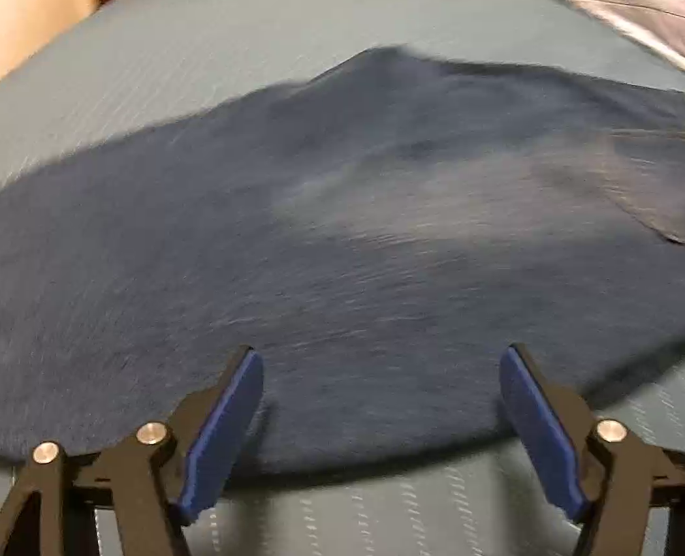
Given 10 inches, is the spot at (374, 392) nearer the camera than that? yes
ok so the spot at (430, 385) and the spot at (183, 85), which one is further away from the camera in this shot the spot at (183, 85)
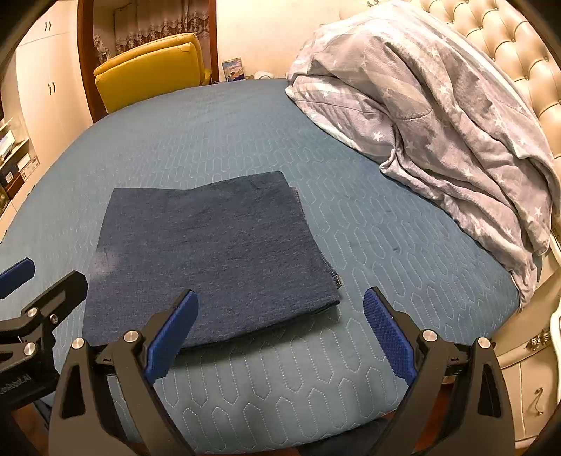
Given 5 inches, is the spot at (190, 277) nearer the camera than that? no
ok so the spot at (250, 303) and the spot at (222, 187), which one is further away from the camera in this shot the spot at (222, 187)
